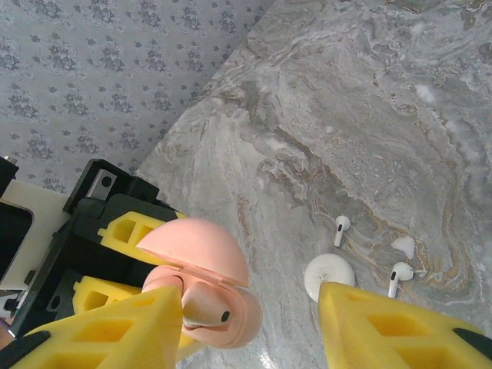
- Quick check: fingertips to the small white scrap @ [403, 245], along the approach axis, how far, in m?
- 0.157 m
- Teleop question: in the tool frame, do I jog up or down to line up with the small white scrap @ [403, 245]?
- down
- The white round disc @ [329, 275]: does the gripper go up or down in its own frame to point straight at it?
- down
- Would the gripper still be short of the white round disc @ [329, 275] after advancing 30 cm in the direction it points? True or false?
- false
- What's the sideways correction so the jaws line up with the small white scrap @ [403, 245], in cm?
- right 14.5 cm
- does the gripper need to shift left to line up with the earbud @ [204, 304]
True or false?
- true
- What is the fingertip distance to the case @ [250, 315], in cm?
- 1.3 cm
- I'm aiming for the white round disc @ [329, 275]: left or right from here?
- right
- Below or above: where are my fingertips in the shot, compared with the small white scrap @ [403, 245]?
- below
